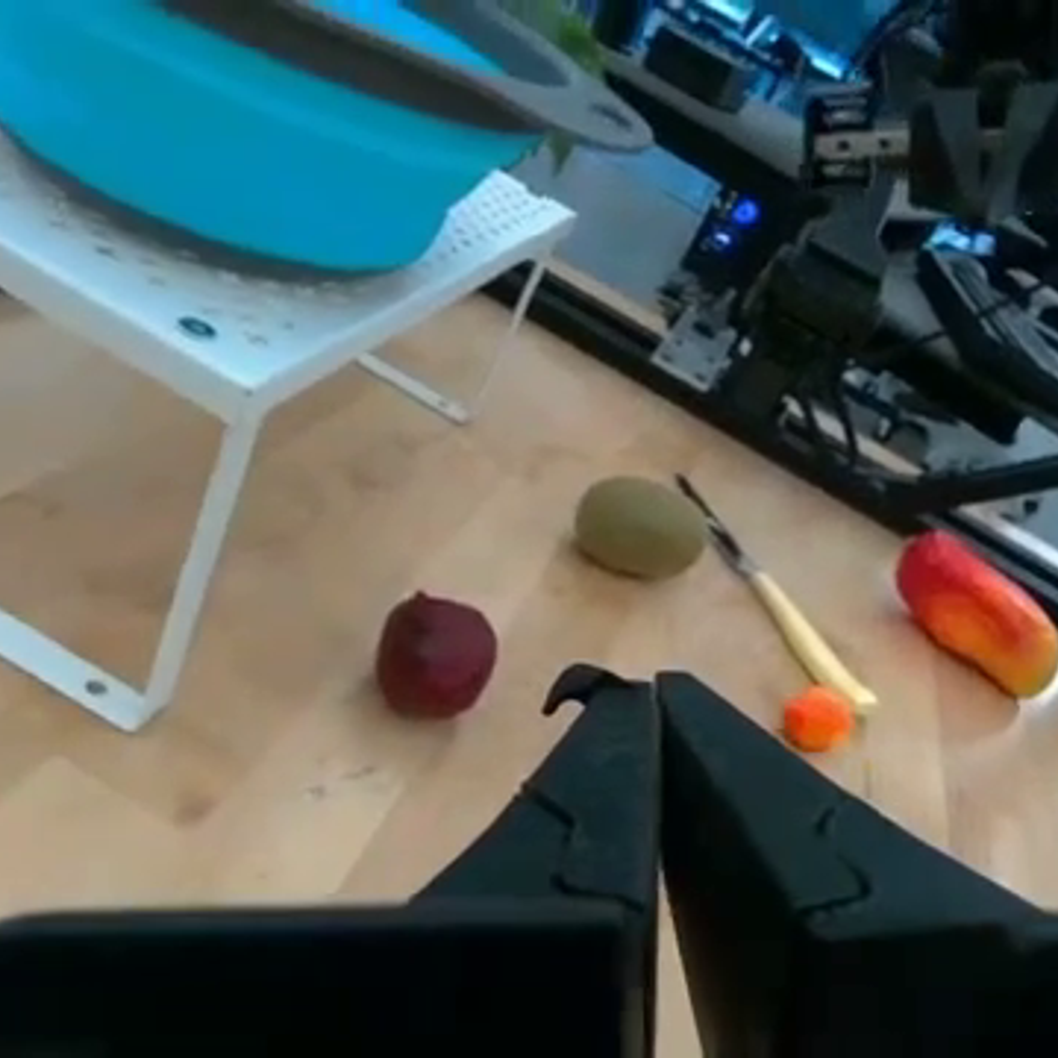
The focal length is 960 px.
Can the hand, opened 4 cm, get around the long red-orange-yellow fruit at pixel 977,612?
no
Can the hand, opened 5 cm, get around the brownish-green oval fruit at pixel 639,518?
no
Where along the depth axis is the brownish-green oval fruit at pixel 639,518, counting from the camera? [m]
0.499 m
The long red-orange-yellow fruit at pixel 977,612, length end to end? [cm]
11.4 cm
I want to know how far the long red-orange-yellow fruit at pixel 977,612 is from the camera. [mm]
594 mm
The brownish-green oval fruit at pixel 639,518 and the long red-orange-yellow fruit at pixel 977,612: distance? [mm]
247 mm
